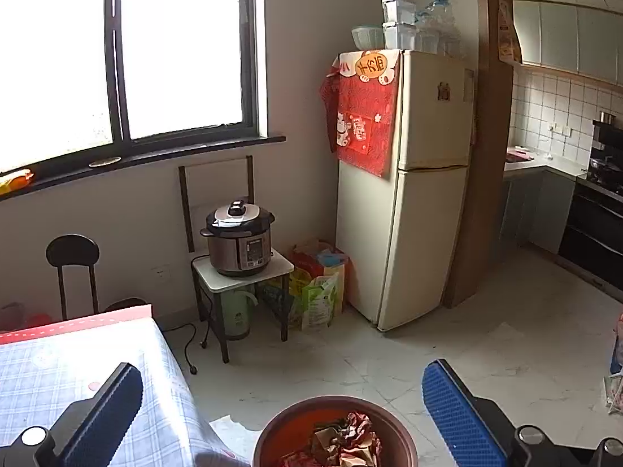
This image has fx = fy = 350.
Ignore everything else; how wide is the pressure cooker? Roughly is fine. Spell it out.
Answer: One foot
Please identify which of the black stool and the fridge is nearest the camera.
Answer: The black stool
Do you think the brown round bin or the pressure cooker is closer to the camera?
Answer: The brown round bin
